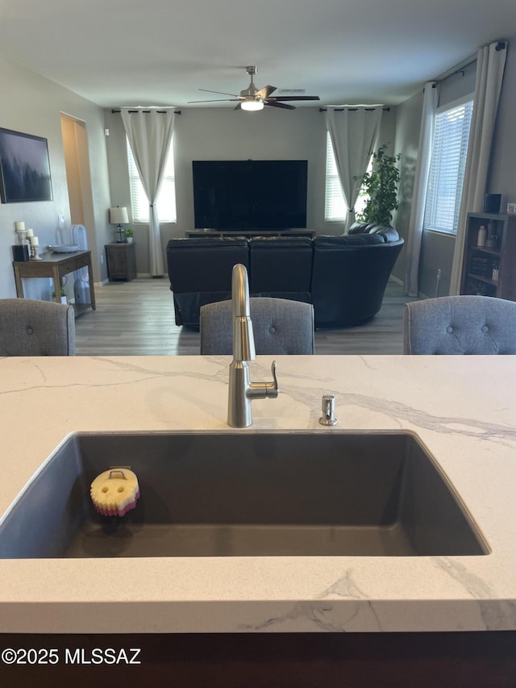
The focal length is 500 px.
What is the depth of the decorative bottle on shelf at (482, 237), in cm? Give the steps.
Edges: (483, 225), (480, 247)
Physical size ≈ 18.8 cm
Size in the image = √((483 − 480)² + (247 − 225)²) = 22 px
Distance from the camera = focal length × physical size ÷ size in the image = 500 × 18.8 ÷ 22 = 427.3 cm
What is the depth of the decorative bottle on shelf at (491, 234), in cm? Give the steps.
Edges: (492, 220), (492, 248)
Physical size ≈ 23.4 cm
Size in the image = 248 − 220 = 28 px
Distance from the camera = focal length × physical size ÷ size in the image = 500 × 23.4 ÷ 28 = 417.9 cm
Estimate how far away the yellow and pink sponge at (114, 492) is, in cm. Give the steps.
Edges: (90, 492), (139, 492)
Physical size ≈ 9.8 cm
Size in the image = 139 − 90 = 49 px
Distance from the camera = focal length × physical size ÷ size in the image = 500 × 9.8 ÷ 49 = 100.0 cm
